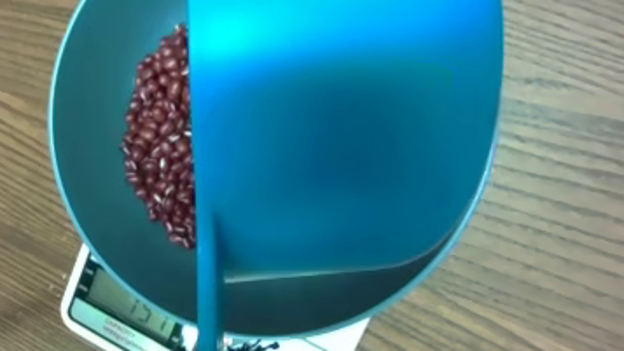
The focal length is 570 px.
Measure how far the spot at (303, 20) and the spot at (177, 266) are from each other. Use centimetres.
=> ~17.1 cm
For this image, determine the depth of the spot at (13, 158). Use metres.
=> It's roughly 0.321 m from the lens.
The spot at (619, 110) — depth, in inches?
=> 11.6 in or so.
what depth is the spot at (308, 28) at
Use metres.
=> Estimated at 0.088 m.
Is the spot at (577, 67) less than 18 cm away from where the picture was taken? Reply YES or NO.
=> NO
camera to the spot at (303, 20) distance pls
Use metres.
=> It's roughly 0.088 m from the lens.
